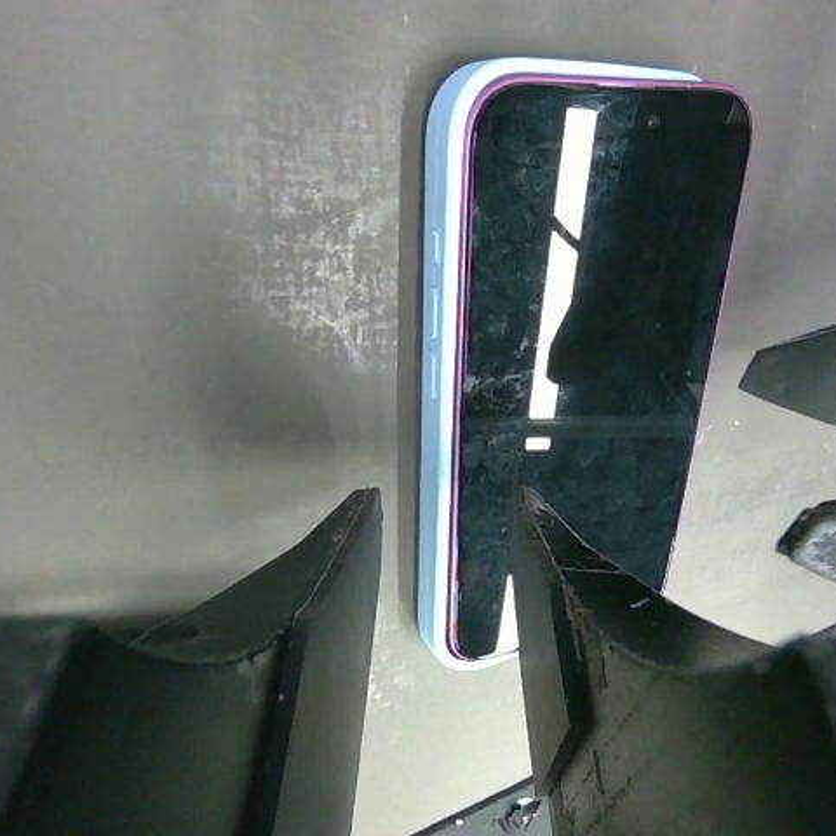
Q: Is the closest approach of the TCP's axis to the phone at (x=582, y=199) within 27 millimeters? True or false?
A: False.
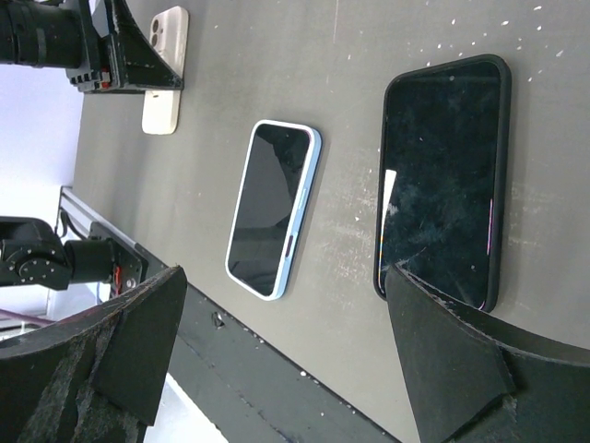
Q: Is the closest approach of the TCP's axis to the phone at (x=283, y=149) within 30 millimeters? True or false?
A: False.
